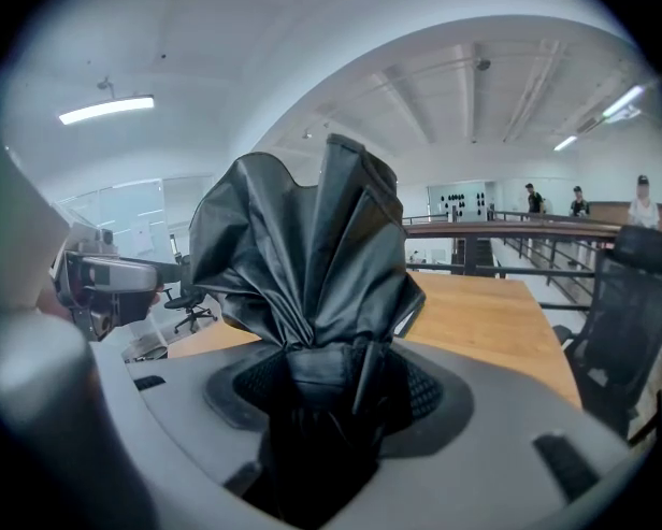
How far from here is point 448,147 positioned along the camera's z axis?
12.289 ft

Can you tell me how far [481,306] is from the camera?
0.39 metres

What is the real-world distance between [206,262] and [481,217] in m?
6.63

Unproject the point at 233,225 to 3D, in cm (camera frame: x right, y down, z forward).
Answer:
(-6.5, -2.6, 9.8)

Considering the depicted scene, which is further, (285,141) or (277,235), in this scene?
(285,141)

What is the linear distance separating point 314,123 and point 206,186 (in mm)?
2663

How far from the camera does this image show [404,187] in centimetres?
535.2

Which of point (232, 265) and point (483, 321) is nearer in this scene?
point (232, 265)

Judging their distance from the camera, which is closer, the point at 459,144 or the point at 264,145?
the point at 264,145

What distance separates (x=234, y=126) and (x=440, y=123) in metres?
4.88

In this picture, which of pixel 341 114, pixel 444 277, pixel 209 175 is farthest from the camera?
pixel 341 114

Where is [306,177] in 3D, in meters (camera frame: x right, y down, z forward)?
(-0.848, -2.981, 5.142)

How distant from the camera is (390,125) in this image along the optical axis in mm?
3319

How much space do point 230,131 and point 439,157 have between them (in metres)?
5.79

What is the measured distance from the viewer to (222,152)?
2.35m

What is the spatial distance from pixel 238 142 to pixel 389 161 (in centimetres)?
521.5

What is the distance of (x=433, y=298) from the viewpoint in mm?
506

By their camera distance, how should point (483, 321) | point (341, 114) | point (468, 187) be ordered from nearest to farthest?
point (483, 321) → point (341, 114) → point (468, 187)

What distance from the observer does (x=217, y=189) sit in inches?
3.81

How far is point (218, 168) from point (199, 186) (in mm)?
519

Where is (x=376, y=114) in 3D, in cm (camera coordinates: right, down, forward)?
(104.3, -354.7, 289.5)

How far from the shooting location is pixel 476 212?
4134 millimetres

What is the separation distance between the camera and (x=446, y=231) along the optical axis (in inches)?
27.26
